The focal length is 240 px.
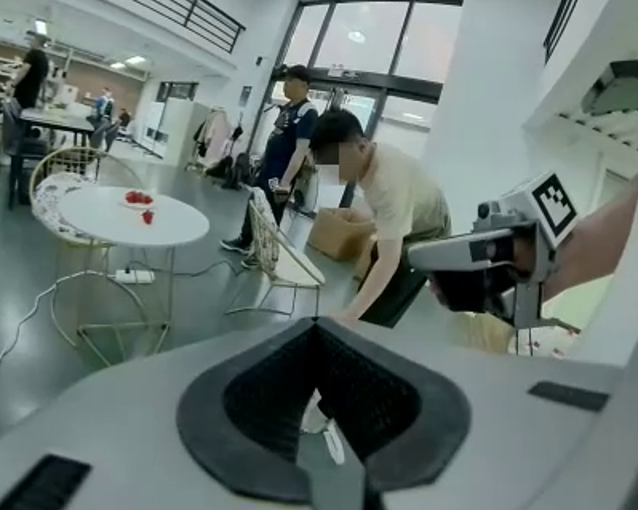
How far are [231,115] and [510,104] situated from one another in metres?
5.000

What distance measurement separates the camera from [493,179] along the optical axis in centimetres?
260.7

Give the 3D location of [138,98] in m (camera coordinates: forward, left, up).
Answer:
(4.063, 4.335, 3.499)

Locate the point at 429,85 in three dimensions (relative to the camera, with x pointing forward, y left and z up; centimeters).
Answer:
(288.1, -171.7, 246.9)

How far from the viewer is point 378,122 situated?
3.470m

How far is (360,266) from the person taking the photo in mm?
2834

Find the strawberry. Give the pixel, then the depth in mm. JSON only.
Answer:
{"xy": [149, 216], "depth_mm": 653}

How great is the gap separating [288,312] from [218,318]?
503 mm

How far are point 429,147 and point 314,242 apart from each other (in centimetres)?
207.5

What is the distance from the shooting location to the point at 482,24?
6.850ft

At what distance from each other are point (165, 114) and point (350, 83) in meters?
4.340

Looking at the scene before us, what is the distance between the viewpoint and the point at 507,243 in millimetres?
208

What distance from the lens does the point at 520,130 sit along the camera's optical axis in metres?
2.285

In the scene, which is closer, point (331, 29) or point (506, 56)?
point (506, 56)

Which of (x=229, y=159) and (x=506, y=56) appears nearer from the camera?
(x=506, y=56)

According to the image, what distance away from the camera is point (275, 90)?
4.153 m

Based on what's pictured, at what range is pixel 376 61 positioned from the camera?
3.182 metres

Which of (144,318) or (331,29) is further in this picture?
(331,29)
